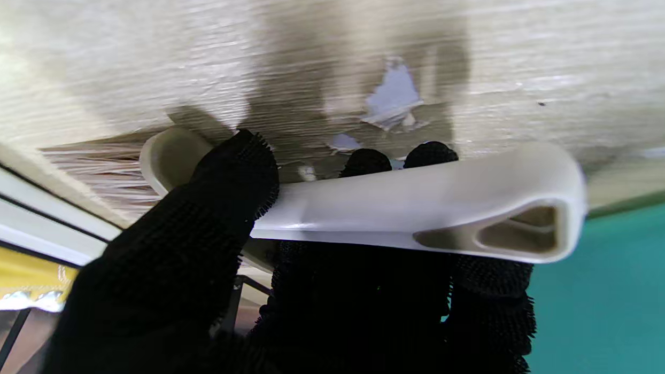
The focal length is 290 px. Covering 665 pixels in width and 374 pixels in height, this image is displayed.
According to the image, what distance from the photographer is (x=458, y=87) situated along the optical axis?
0.251 ft

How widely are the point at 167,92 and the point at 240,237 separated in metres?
0.049

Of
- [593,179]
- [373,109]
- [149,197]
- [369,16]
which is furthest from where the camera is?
[149,197]

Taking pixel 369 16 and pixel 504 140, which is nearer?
pixel 369 16

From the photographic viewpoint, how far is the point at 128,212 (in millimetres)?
169

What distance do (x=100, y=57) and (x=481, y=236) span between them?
11.0 cm

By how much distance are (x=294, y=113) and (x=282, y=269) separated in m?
0.064

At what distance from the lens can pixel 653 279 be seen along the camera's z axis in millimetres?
111

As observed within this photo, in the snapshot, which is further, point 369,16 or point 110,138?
point 110,138

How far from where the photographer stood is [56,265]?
0.152 m

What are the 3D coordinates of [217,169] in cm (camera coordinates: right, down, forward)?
(-3.0, -0.5, 7.7)

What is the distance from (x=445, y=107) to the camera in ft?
0.271

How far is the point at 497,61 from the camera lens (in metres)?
0.069

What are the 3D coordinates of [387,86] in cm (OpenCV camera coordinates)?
(1.4, -2.6, 7.8)

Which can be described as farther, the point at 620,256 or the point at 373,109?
the point at 620,256

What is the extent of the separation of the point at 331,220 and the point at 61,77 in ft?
0.293

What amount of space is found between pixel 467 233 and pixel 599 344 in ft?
0.312

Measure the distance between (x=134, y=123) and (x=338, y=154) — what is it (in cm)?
7.1

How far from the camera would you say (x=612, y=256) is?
0.401 ft

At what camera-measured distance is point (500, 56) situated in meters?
0.068

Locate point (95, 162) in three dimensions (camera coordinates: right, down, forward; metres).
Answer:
(-0.101, -0.010, 0.123)

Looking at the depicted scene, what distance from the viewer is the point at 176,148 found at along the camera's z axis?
3.93 inches

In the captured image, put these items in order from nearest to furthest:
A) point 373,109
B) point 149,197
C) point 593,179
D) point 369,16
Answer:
point 369,16, point 373,109, point 593,179, point 149,197
